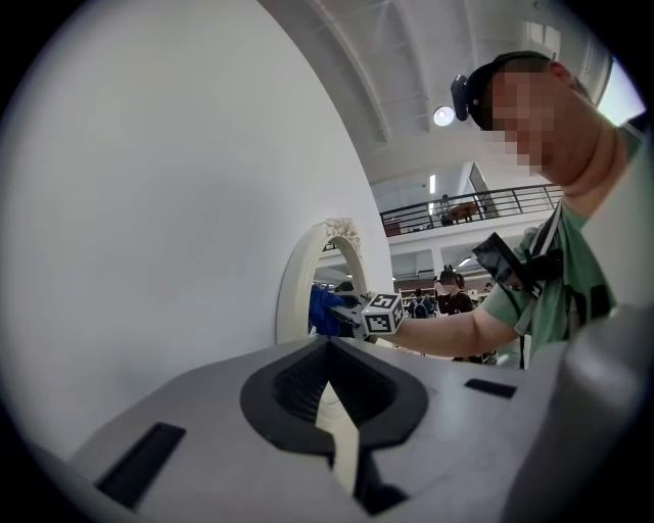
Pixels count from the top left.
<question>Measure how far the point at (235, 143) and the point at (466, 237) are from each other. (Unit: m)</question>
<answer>4.30</answer>
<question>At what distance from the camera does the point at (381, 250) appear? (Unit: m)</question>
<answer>1.53</answer>
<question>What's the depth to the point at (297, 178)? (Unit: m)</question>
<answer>0.44</answer>
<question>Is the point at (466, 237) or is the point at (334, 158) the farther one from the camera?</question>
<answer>point at (466, 237)</answer>
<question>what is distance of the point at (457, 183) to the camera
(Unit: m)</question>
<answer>4.53</answer>
